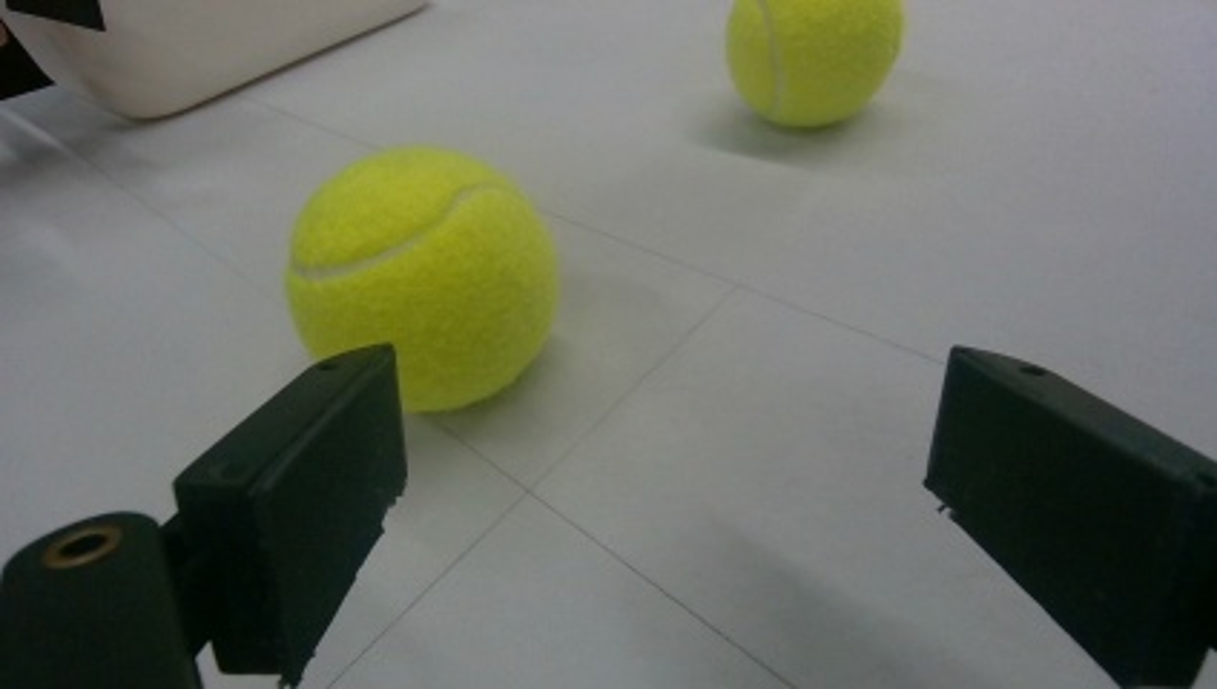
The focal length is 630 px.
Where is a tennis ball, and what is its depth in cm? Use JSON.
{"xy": [423, 265], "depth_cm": 13.2}
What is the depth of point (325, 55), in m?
0.414
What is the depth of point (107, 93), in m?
0.347
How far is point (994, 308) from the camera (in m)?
0.175
